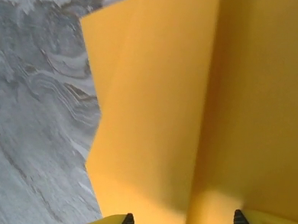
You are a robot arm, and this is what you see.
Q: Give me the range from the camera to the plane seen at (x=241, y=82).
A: roughly 7.5 cm
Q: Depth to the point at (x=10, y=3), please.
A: roughly 18.0 cm
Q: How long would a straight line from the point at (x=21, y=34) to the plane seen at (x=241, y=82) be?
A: roughly 14.8 cm
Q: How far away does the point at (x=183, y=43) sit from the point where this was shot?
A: roughly 8.3 cm
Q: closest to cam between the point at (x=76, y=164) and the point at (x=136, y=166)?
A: the point at (x=136, y=166)
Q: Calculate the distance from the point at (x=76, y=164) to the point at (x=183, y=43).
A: roughly 11.4 cm
